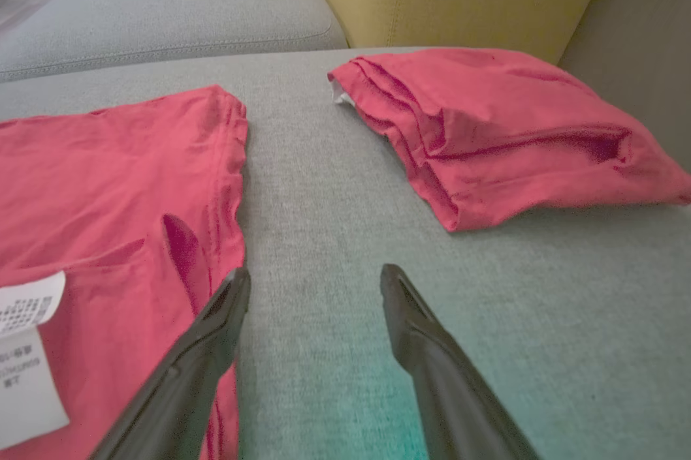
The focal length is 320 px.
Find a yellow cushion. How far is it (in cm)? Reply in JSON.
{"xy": [453, 15], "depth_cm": 39.7}
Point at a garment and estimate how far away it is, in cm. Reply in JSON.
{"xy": [54, 186], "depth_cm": 16.7}
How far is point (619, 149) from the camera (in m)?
0.15
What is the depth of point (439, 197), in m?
0.16
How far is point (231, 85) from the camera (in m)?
0.25
